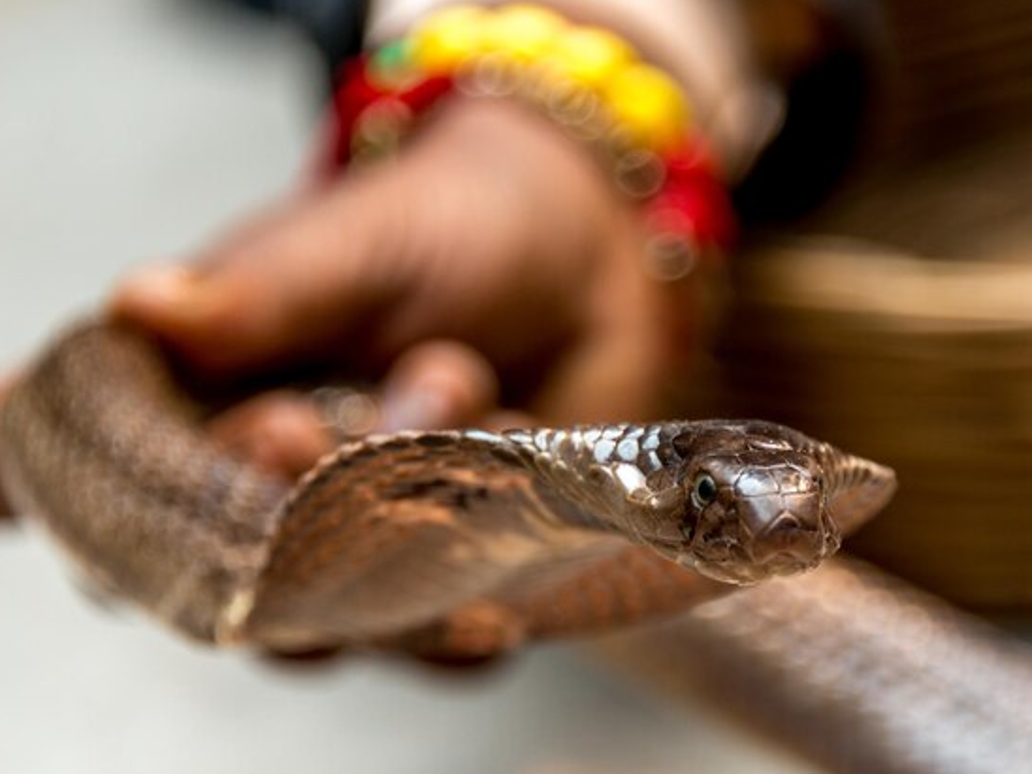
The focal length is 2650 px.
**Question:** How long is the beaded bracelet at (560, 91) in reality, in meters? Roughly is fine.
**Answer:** 0.07 meters.

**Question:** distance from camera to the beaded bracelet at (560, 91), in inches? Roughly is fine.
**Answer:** 19 inches.

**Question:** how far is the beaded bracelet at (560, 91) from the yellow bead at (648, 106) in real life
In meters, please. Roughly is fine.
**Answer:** 0.02 meters.

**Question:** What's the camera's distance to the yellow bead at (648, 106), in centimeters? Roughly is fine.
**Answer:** 50 centimeters.

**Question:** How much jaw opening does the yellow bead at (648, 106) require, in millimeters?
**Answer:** 17 millimeters.

